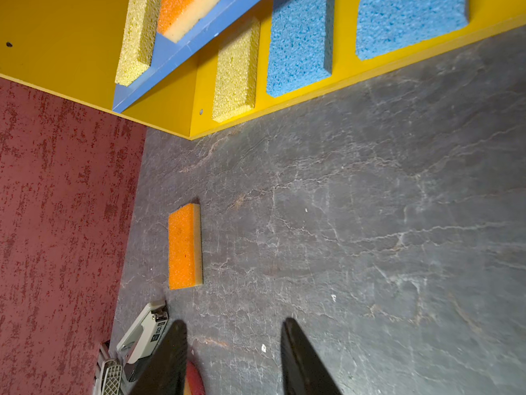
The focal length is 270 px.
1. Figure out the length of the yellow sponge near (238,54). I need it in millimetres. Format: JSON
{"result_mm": 115}
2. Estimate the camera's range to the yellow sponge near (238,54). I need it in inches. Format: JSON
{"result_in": 14.7}
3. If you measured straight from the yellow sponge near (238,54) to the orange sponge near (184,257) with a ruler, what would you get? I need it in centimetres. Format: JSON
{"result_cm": 28.5}
